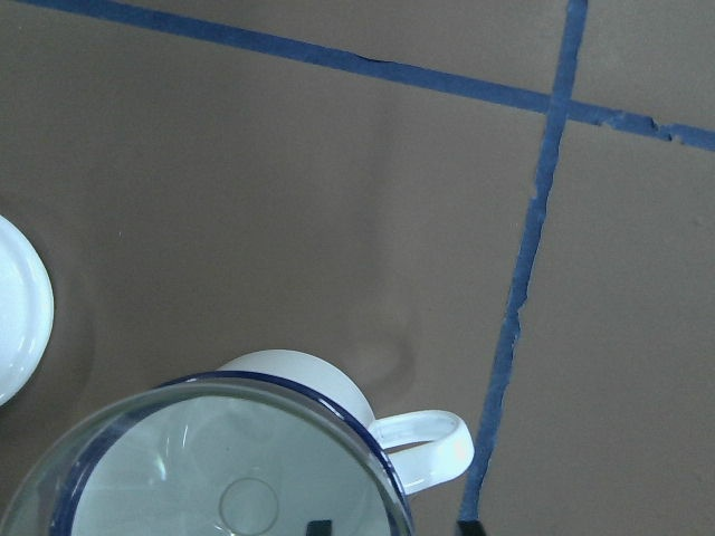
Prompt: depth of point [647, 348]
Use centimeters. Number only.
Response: 25.2

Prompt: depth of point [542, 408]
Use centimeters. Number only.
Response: 25.2

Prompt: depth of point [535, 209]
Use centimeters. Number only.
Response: 25.2

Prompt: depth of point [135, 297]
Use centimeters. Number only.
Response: 25.2

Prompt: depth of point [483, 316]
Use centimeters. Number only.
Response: 25.2

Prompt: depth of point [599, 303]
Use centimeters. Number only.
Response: 25.2

